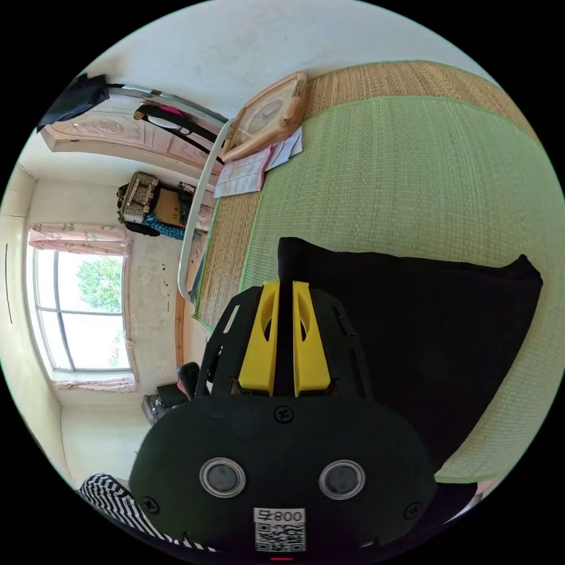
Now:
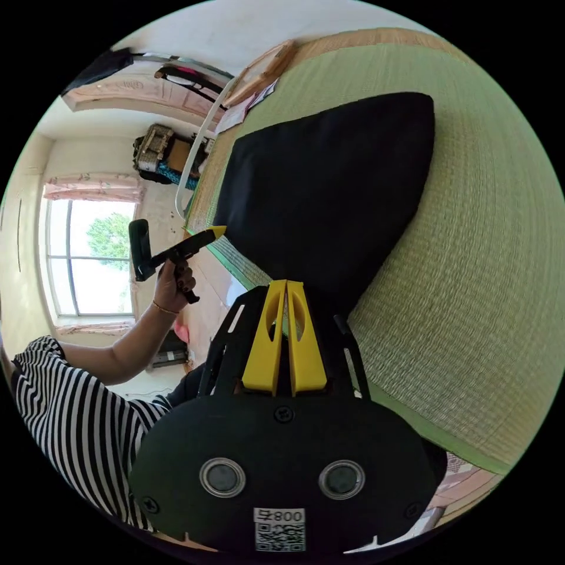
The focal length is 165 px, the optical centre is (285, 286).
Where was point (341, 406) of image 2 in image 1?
on the gripper
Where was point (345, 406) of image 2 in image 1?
on the gripper
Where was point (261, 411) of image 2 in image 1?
on the gripper
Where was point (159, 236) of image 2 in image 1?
[151, 290]
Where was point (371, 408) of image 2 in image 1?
on the gripper
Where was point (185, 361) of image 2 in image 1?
hidden
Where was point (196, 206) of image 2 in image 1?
[210, 283]
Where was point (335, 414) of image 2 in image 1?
on the gripper
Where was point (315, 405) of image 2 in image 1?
on the gripper
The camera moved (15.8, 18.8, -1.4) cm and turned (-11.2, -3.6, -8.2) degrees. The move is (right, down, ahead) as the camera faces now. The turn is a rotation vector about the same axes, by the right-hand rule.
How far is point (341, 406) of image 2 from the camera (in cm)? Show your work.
Match in image 1: it moves with the camera, so can't triangulate
Depth ≈ 4.6 cm
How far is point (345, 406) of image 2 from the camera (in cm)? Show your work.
Match in image 1: it moves with the camera, so can't triangulate
Depth ≈ 4.5 cm
